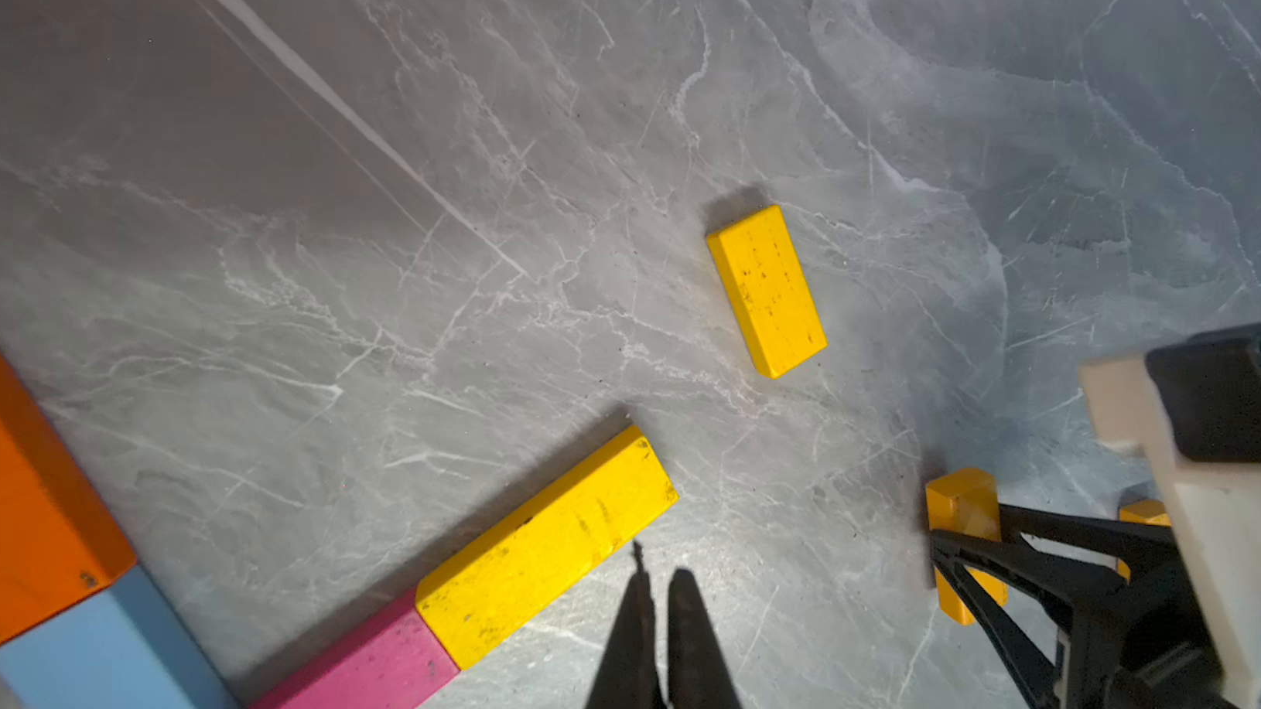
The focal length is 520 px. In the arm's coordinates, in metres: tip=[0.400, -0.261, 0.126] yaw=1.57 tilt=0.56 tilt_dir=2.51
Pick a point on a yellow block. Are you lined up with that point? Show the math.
Yellow block: pixel (575, 523)
Going straight down, the gripper lands at: (568, 441)
Error right in the picture ≈ 0.000 m
Error up in the picture ≈ -0.024 m
Picture right, in the arm's axes = (cos(yaw), sin(yaw)) = (cos(1.57), sin(1.57)) = (0.001, 1.000)
Picture up, in the arm's axes = (-sin(yaw), cos(yaw)) = (-1.000, 0.001)
Move = error right × picture right + error up × picture up = 0.000 × (0.001, 1.000) + (-0.024) × (-1.000, 0.001) = (0.024, 0.000) m
Goal = tip + move = (0.400, -0.261) + (0.024, 0.000) = (0.424, -0.261) m
Distance to move = √(0.024² + 0.000²) = 0.024 m
Lined up (within 0.02 m)? 0.024 ≥ 0.02, so no
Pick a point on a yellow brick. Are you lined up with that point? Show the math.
Yellow brick: pixel (962, 495)
Going straight down, the gripper lands at: (568, 441)
Error right in the picture ≈ 0.177 m
Error up in the picture ≈ -0.036 m
Picture right, in the arm's axes = (cos(yaw), sin(yaw)) = (cos(1.57), sin(1.57)) = (0.001, 1.000)
Picture up, in the arm's axes = (-sin(yaw), cos(yaw)) = (-1.000, 0.001)
Move = error right × picture right + error up × picture up = 0.177 × (0.001, 1.000) + (-0.036) × (-1.000, 0.001) = (0.036, 0.177) m
Goal = tip + move = (0.400, -0.261) + (0.036, 0.177) = (0.436, -0.084) m
Distance to move = √(0.036² + 0.177²) = 0.181 m
Lined up (within 0.02 m)? 0.181 ≥ 0.02, so no
